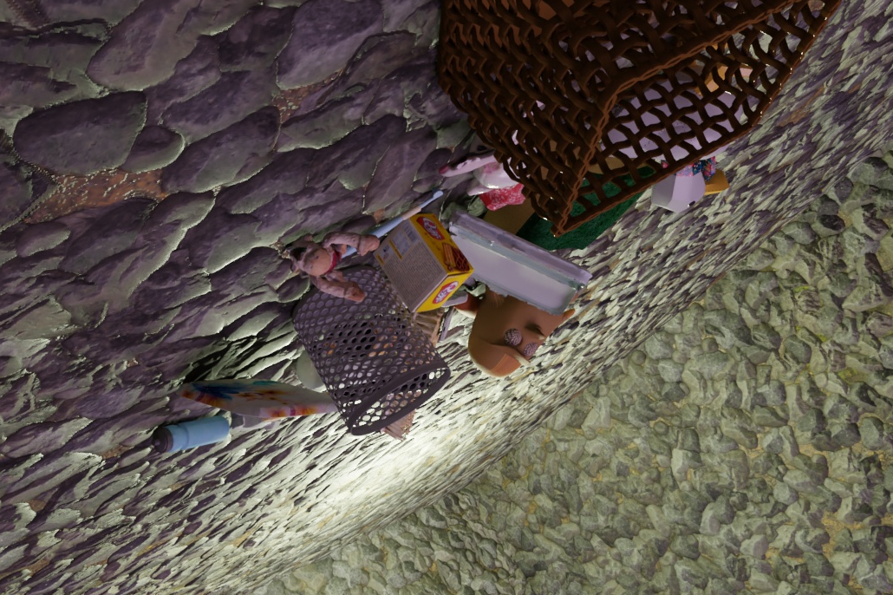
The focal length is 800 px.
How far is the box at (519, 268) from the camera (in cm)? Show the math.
Edge pixels: (448, 222), (582, 289)
Physical span ~ 21.2 cm
Span in the image = sqrt((582 - 448)**2 + (289 - 222)**2) = 150 px
Depth = focal length * physical span / span in the image = 800 * 21.2 / 150 = 113.1 cm
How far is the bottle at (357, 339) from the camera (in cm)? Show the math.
Edge pixels: (307, 349), (393, 348)
Physical span ~ 13.4 cm
Span in the image = sqrt((393 - 307)**2 + (349 - 348)**2) = 86 px
Depth = focal length * physical span / span in the image = 800 * 13.4 / 86 = 124.7 cm
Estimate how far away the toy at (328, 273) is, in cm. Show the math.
Edge pixels: (287, 249), (375, 249)
Physical span ~ 10.5 cm
Span in the image = 375 - 287 = 88 px
Depth = focal length * physical span / span in the image = 800 * 10.5 / 88 = 95.5 cm
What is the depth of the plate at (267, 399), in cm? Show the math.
Edge pixels: (180, 389), (336, 409)
Physical span ~ 21.5 cm
Span in the image = sqrt((336 - 180)**2 + (409 - 389)**2) = 157 px
Depth = focal length * physical span / span in the image = 800 * 21.5 / 157 = 109.6 cm
